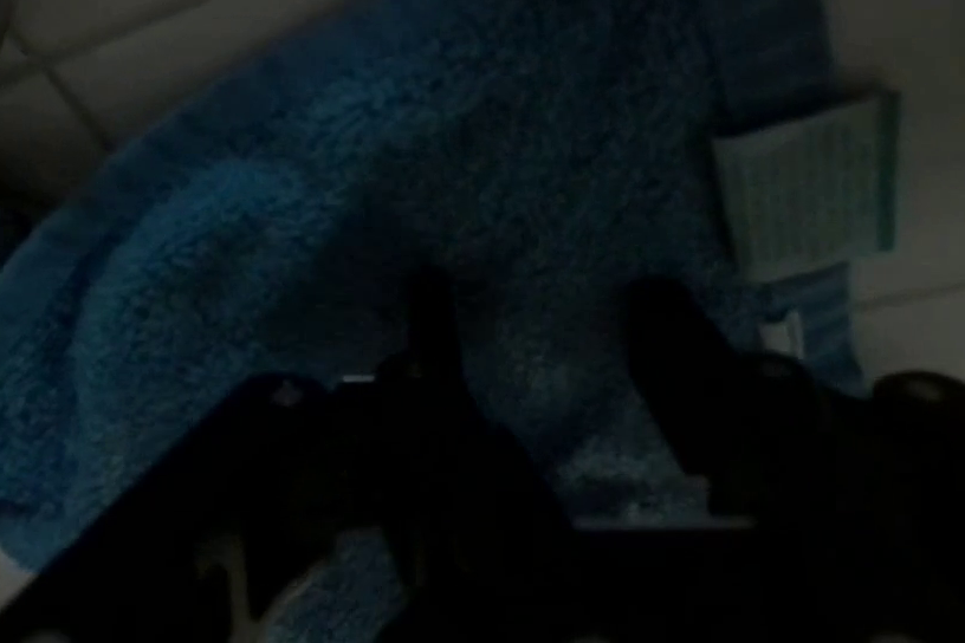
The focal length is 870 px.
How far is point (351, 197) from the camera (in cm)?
14.3
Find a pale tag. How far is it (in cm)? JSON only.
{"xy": [808, 189], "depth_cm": 14.3}
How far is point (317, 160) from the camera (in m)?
0.14
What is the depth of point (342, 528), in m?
0.12
